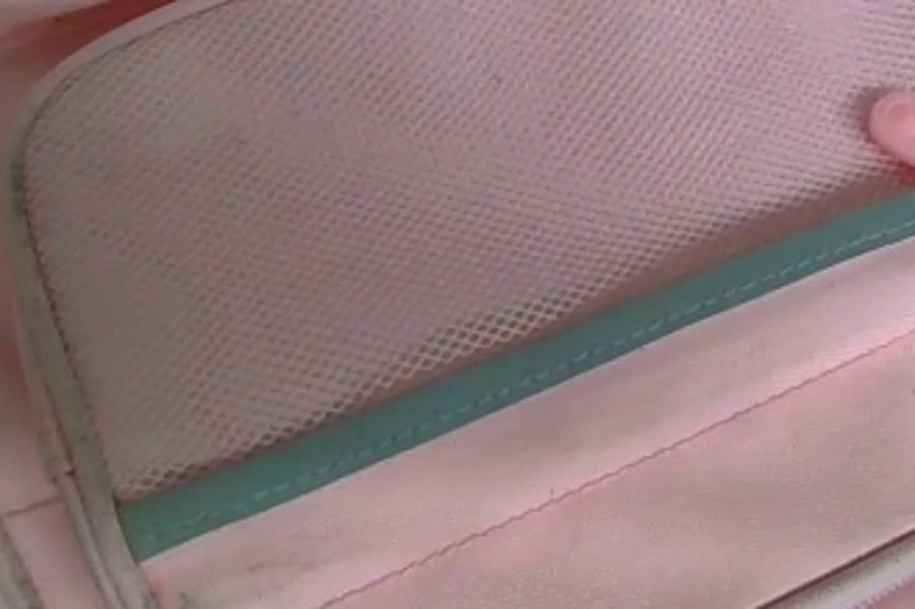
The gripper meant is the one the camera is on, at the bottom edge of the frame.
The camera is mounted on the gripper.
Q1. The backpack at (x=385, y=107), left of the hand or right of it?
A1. left

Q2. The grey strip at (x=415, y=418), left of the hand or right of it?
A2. left

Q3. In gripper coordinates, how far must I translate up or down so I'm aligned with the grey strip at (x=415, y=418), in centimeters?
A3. down by 4.5

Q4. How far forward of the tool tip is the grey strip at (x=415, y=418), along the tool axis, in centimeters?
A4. 8.2

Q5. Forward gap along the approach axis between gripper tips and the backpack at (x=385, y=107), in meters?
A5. 0.129

